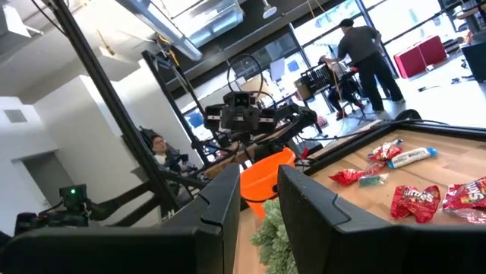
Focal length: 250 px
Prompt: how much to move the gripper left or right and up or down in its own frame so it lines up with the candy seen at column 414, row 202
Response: Right 25.3 centimetres, then down 17.2 centimetres.

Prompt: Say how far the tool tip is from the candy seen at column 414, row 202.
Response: About 37.7 centimetres.

